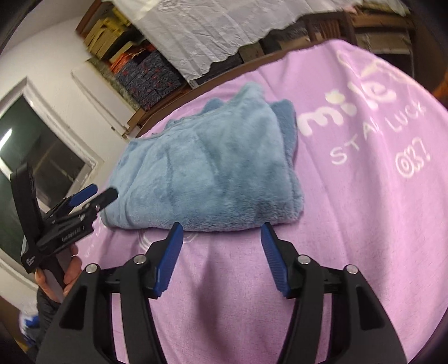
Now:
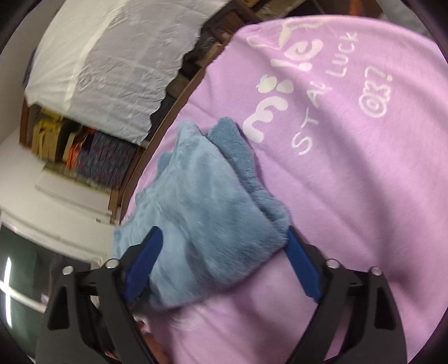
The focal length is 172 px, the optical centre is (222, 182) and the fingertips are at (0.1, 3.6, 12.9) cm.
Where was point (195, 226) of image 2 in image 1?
[229, 167]
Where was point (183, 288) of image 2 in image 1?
[183, 213]
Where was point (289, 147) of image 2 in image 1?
[327, 152]
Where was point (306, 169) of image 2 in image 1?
[331, 175]
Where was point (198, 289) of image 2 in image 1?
[197, 220]
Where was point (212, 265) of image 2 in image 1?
[228, 204]
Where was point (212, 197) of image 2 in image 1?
[259, 151]
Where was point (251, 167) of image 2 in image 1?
[292, 148]
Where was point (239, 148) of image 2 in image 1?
[290, 130]
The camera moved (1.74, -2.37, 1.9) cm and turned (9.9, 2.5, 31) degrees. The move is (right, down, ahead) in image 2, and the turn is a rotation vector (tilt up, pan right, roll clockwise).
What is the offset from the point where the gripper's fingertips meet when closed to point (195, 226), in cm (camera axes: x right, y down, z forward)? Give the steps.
Match in image 1: (229, 167)
Lens distortion: small
With the camera's turn undone = (229, 167) rotated by (-9.9, -2.5, -31) degrees = (221, 196)
Disparity in y = 196 - 226 = -30 px
Pixels from centre = 196 - 182 = 14 px
Depth = (focal length * move down - pixels from centre * move ahead) / disparity = (172 * (-2.37) - 14 * 1.9) / (-30) = (-407.64 - 26.6) / (-30) = -434.24 / (-30) = 14.5 cm
Right of the camera: about -2.4 cm
Down from the camera: about 3.8 cm
Offset = (right, down, depth) - fingertips = (-2.4, 3.8, 14.5) - (0.1, 3.6, 12.9) = (-2.5, 0.2, 1.6) cm
Between the fingers? maybe
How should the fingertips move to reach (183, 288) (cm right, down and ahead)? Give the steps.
Match in image 1: (183, 213)
Lens distortion: too large to triangulate
Depth by eye: about 13.4 cm
Right of the camera: about -3.6 cm
Down from the camera: about 9.8 cm
Offset = (right, down, depth) - fingertips = (-3.6, 9.8, 13.4) - (0.1, 3.6, 12.9) = (-3.7, 6.2, 0.5) cm
Between the fingers? no
